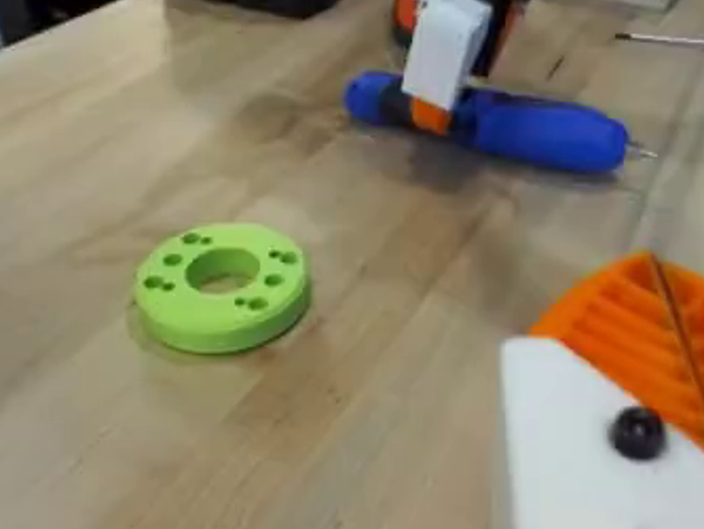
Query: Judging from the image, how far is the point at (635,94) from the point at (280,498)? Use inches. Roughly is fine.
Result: Roughly 18 in in a straight line.
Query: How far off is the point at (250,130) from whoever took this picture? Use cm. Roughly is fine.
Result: It's about 58 cm away.
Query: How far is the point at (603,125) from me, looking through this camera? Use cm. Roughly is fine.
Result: Roughly 49 cm from the viewpoint.
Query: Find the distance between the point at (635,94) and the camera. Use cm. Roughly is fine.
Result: Maybe 62 cm.
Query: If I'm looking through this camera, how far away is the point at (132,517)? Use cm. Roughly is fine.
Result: About 33 cm.
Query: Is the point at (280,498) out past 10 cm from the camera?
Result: yep
